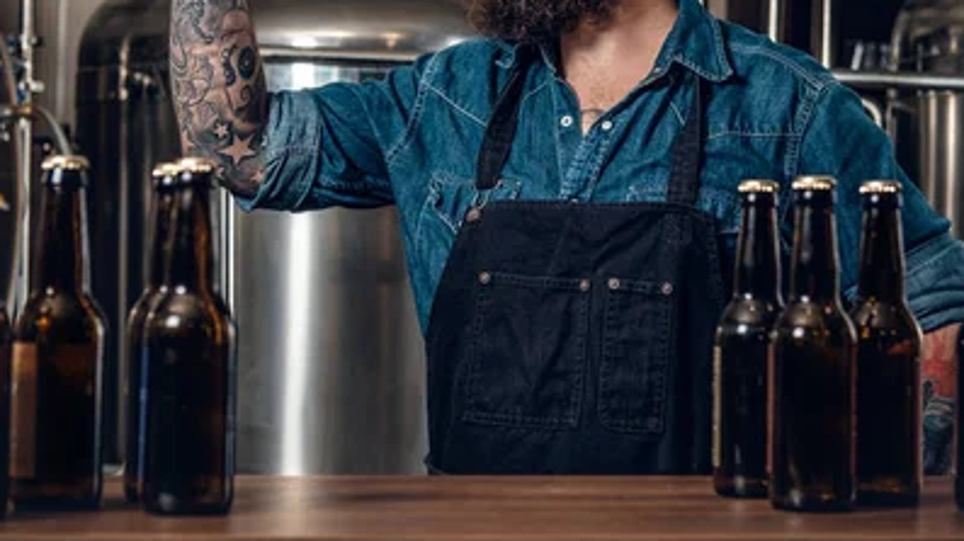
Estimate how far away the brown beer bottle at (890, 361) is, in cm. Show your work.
Edge pixels: (882, 181), (890, 506)
Actual span ≈ 27.0 cm
Span in pixels = √((890 - 882)² + (506 - 181)²) = 325 px
Focal length ≈ 1970 px
Distance = focal length × actual span / span in pixels = 1970 × 27.0 / 325 = 163.7 cm
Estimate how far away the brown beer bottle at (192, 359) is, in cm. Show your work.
Edge pixels: (186, 159), (186, 516)
Actual span ≈ 27.3 cm
Span in pixels = 516 - 159 = 357 px
Distance = focal length × actual span / span in pixels = 1970 × 27.3 / 357 = 150.6 cm
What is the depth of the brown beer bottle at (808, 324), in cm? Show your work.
Edge pixels: (814, 176), (812, 511)
Actual span ≈ 26.7 cm
Span in pixels = √((814 - 812)² + (511 - 176)²) = 335 px
Distance = focal length × actual span / span in pixels = 1970 × 26.7 / 335 = 157.0 cm
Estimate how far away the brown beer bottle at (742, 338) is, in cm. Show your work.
Edge pixels: (760, 179), (734, 496)
Actual span ≈ 26.8 cm
Span in pixels = √((760 - 734)² + (496 - 179)²) = 318 px
Distance = focal length × actual span / span in pixels = 1970 × 26.8 / 318 = 166.0 cm
